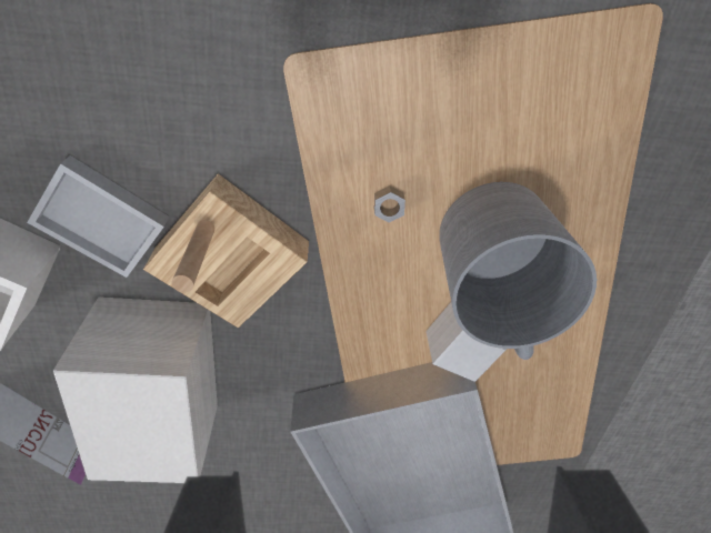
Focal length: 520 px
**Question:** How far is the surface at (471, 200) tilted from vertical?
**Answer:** 3°

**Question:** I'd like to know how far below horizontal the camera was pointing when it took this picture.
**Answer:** 56°

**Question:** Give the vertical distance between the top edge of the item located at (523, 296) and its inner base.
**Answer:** 0.067 m

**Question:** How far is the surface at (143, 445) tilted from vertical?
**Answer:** 90°

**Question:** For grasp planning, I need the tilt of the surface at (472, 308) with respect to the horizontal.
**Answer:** 87°

